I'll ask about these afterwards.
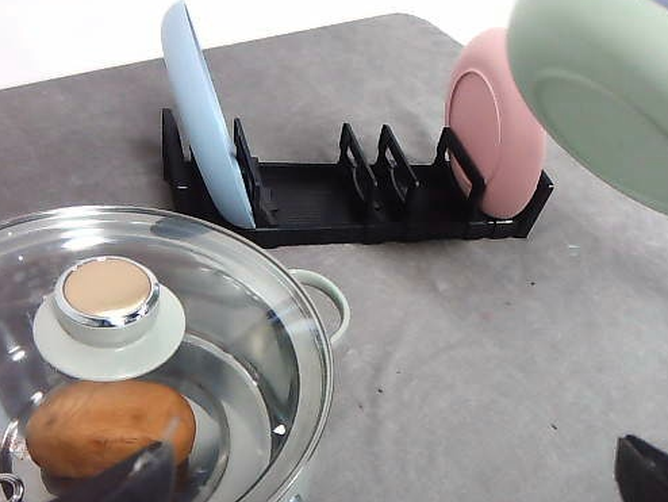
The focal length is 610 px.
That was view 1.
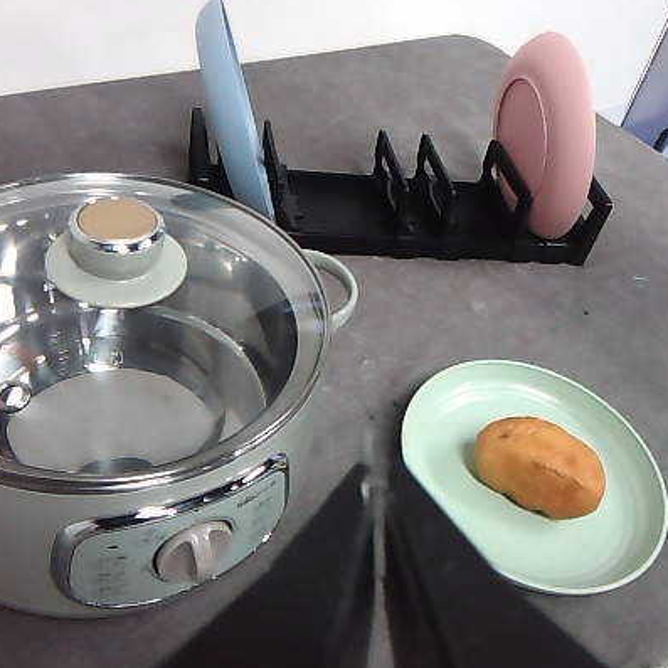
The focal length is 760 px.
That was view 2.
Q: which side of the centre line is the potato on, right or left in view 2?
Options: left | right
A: right
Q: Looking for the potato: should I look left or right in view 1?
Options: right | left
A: left
